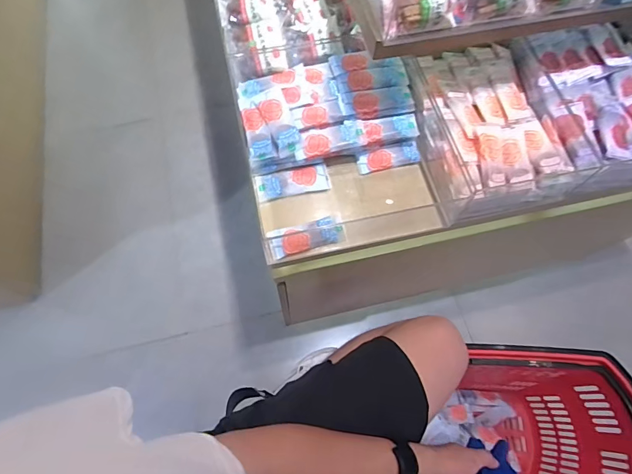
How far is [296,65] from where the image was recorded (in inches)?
27.19

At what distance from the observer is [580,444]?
35.94 inches

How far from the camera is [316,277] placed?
3.411ft

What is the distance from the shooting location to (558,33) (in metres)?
0.68

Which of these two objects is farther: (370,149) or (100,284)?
(100,284)

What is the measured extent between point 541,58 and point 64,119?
1.41m

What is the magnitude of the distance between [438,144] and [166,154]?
1004mm

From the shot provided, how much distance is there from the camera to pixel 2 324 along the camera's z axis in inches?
42.65

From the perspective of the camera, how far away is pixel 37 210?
3.987 ft

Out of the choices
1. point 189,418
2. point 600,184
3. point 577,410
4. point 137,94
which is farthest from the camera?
point 137,94

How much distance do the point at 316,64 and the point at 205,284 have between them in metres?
0.72

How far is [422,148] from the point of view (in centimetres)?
67.1

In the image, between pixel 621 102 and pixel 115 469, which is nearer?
pixel 115 469

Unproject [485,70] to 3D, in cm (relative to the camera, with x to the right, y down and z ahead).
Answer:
(28.2, -27.8, 66.1)

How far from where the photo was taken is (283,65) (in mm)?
690

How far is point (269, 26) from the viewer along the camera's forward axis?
694mm

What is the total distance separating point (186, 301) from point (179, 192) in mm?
377

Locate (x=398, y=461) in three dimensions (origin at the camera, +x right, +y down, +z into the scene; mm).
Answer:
(97, 268, 471)

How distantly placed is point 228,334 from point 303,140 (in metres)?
0.68

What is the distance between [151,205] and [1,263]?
1.460 feet

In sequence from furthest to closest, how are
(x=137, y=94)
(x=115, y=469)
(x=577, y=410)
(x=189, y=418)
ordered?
(x=137, y=94) > (x=189, y=418) > (x=577, y=410) > (x=115, y=469)

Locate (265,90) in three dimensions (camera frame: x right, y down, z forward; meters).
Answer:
(-0.085, -0.246, 0.655)

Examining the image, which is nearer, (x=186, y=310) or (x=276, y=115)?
(x=276, y=115)
